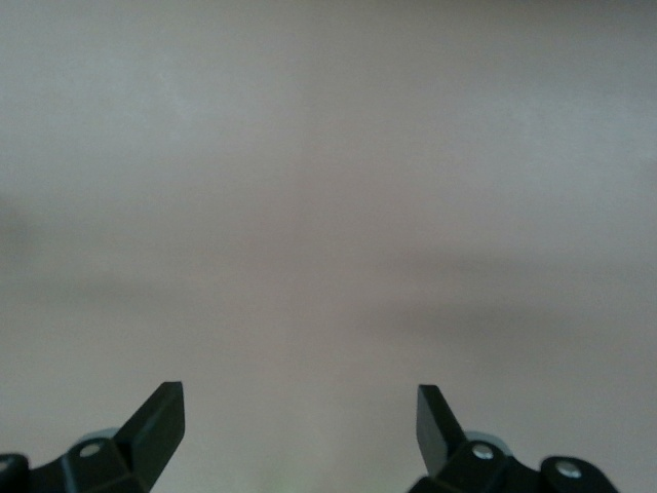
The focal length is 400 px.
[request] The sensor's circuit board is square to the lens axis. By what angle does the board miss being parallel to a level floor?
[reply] 12 deg.
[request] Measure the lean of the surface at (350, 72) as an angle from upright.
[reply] 90 deg.
